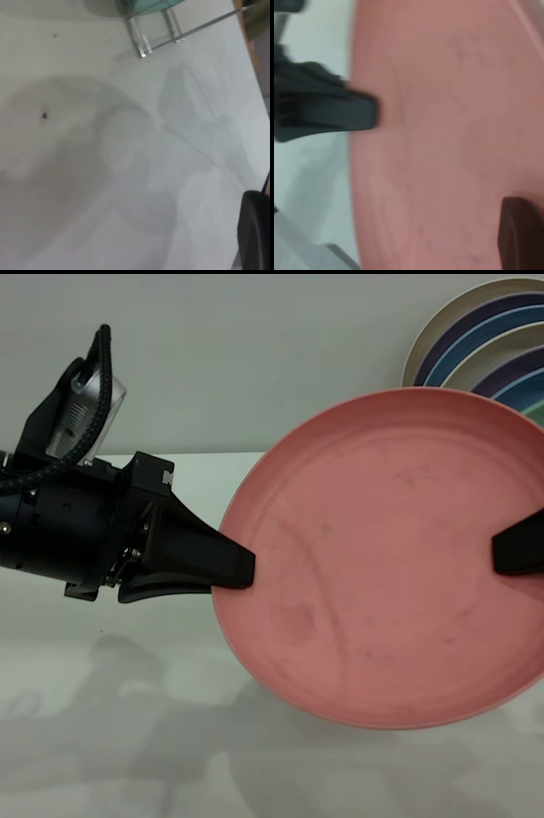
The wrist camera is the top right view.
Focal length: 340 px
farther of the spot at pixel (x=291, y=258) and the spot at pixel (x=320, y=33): The spot at pixel (x=291, y=258)
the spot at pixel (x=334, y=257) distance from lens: 47.6 inches
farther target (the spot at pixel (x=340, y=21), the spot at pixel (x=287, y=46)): The spot at pixel (x=287, y=46)
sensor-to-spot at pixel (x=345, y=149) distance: 21.3 inches
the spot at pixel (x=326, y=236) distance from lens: 20.3 inches
